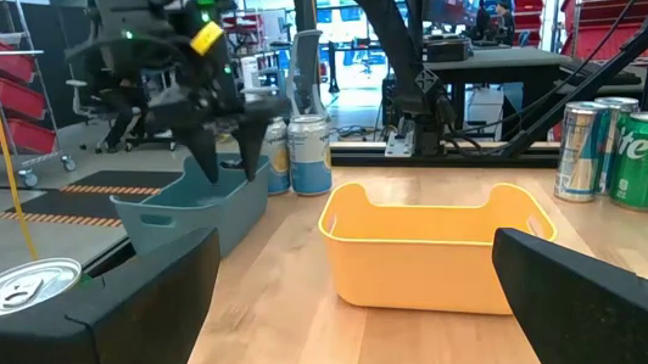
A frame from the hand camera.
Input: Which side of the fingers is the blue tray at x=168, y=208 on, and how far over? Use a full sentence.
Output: Laterally, the blue tray at x=168, y=208 lies away from the gripper tips by 18.5 centimetres left.
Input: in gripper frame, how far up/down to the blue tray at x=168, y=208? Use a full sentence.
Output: The gripper's vertical error to the blue tray at x=168, y=208, expressed in its own frame, is 12.5 centimetres down.
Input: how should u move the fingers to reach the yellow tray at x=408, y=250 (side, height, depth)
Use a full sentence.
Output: The displacement from the fingertips to the yellow tray at x=408, y=250 in the end-effector frame is 5.4 centimetres right, 11.6 centimetres down and 19.0 centimetres forward.
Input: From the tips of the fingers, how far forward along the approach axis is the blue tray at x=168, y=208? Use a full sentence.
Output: The forward offset of the blue tray at x=168, y=208 from the gripper's fingertips along the tool axis is 29.0 centimetres.
